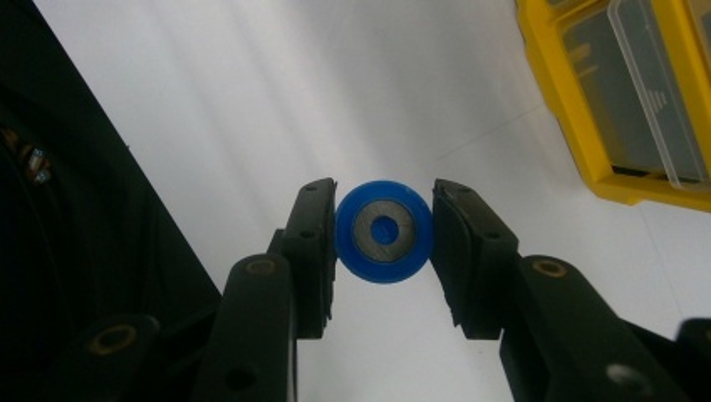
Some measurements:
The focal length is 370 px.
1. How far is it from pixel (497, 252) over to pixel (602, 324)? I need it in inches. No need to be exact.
1
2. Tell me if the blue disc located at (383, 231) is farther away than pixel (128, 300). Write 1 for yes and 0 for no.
0
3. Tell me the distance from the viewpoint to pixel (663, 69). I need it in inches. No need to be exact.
7
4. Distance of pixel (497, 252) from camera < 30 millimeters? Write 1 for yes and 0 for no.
0
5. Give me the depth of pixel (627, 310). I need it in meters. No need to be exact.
0.32
